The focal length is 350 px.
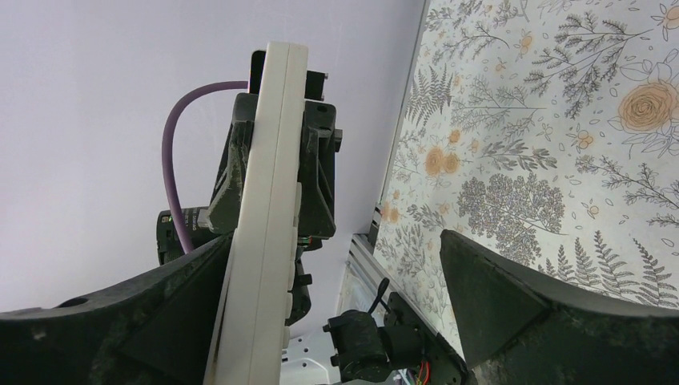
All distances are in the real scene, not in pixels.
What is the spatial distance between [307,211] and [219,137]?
51.5 centimetres

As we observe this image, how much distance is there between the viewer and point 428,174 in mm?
547

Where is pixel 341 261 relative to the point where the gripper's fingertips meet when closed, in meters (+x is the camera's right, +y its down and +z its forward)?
(-0.002, 0.136, 0.671)

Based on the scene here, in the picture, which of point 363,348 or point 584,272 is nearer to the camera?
point 584,272

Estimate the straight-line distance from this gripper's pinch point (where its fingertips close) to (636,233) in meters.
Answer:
0.275

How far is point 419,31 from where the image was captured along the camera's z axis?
2.028 feet

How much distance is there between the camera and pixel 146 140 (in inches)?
23.42

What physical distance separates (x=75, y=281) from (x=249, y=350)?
72.1cm

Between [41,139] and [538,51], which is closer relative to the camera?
[538,51]

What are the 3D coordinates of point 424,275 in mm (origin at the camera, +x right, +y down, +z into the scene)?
(128, 123, 539)

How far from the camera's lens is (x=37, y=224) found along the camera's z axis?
0.584 m

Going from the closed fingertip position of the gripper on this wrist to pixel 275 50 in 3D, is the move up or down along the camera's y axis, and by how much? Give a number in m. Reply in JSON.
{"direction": "up", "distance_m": 0.085}

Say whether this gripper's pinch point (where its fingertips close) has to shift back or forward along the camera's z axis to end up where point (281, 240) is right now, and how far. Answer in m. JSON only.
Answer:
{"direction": "back", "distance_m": 0.032}

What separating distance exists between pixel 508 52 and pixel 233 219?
15.48 inches

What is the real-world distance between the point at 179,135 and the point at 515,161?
53.5 centimetres

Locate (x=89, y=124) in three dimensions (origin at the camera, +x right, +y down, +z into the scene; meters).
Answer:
(-0.413, -0.117, 0.558)

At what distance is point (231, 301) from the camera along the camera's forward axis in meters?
0.107

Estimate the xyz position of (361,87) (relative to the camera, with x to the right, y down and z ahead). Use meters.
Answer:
(0.037, -0.215, 0.688)

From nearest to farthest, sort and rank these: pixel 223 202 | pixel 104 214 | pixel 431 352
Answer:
pixel 223 202 < pixel 431 352 < pixel 104 214

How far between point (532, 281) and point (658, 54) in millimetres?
309

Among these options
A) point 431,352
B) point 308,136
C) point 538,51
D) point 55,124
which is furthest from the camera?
point 55,124

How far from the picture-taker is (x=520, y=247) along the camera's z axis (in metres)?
0.382

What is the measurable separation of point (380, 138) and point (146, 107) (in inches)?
17.41

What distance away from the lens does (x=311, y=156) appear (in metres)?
0.141

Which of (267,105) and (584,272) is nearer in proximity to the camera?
(267,105)

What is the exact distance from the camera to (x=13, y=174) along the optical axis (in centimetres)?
54.8

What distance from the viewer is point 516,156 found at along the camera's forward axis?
396 millimetres
